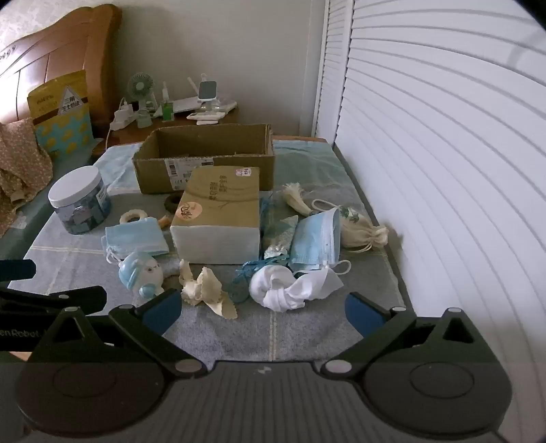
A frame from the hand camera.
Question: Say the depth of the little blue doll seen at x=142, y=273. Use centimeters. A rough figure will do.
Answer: The little blue doll seen at x=142, y=273 sits about 23 cm away.

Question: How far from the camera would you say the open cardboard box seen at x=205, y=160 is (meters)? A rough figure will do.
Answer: Its depth is about 0.35 m.

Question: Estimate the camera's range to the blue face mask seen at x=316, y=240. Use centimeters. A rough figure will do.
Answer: Depth: 27 cm.

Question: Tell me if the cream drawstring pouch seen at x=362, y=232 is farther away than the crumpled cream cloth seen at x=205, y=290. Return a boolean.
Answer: true

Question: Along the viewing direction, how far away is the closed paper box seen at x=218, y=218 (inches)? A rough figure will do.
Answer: The depth is 10 in.

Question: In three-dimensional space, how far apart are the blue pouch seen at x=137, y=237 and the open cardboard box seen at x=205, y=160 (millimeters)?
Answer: It's about 148 mm.

